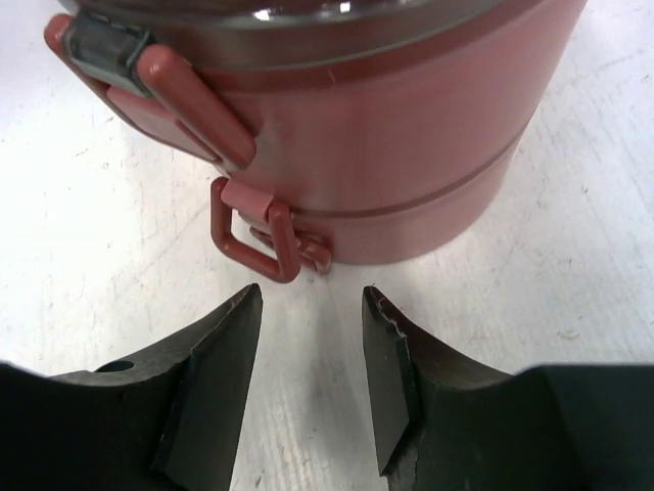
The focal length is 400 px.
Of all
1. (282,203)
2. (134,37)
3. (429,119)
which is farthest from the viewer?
(282,203)

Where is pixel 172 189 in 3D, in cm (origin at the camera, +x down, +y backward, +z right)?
(-3.6, -23.4, -9.1)

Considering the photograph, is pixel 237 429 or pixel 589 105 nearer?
pixel 237 429

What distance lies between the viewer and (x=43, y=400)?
41 millimetres

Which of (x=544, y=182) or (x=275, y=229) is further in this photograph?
(x=544, y=182)

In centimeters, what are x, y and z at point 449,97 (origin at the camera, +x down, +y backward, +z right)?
(-3.5, -9.1, 2.8)

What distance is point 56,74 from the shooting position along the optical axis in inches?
11.17

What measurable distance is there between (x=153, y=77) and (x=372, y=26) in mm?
39

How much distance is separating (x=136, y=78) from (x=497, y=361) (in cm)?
17.0

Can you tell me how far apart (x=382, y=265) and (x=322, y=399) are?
6.9 centimetres

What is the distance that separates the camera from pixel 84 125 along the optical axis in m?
0.264

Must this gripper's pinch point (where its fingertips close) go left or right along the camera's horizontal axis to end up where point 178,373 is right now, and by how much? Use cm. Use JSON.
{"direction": "left", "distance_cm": 2.1}

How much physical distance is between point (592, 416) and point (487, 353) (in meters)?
0.156

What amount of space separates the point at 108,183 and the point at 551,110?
255mm

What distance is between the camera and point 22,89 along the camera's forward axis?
0.286 meters

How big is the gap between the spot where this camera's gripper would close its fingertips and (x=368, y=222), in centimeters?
3.5

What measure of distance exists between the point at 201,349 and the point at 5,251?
234 millimetres

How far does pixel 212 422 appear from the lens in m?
0.089

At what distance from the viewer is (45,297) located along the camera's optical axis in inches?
9.04

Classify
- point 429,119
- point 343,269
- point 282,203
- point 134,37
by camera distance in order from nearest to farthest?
point 134,37
point 429,119
point 282,203
point 343,269

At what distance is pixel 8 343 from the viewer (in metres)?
0.225

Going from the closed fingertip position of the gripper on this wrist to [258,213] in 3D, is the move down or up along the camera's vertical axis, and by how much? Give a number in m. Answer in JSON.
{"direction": "up", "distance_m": 0.029}

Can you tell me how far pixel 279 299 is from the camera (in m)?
0.202

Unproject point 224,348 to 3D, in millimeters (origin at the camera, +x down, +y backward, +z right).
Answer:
(24, -98, -25)

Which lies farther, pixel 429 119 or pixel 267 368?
pixel 267 368

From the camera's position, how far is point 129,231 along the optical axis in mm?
232

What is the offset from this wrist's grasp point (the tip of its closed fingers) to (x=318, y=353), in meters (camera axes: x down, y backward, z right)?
(0.032, -0.041, 0.002)
